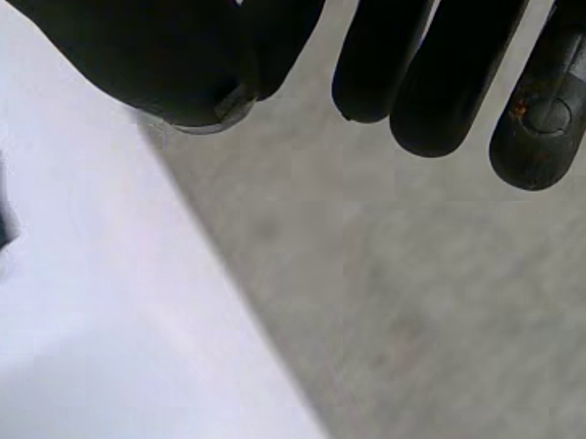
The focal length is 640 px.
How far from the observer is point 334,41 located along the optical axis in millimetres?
716

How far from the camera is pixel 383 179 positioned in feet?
2.345

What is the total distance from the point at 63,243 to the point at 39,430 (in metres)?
0.162

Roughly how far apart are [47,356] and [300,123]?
37.2cm

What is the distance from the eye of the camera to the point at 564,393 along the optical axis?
67.4 cm

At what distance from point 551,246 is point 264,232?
328 millimetres

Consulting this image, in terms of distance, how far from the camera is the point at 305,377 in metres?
0.776

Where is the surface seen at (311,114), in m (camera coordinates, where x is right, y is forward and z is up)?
(0.022, 0.736, 0.122)

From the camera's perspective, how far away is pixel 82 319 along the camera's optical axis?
22.11 inches

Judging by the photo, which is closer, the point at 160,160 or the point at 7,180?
the point at 7,180

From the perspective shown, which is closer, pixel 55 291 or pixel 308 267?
pixel 55 291

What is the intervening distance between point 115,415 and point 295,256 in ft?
0.934

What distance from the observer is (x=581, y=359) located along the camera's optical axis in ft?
2.179

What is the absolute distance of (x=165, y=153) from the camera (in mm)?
808

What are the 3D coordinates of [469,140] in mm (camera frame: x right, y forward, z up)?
(192, 676, 86)

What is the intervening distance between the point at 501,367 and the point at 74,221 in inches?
18.48

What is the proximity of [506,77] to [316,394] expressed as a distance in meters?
0.427

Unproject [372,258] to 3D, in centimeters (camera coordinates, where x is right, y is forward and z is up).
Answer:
(9.2, 73.0, -4.4)

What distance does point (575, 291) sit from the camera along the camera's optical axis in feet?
2.157

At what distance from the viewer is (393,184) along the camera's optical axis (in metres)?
0.712
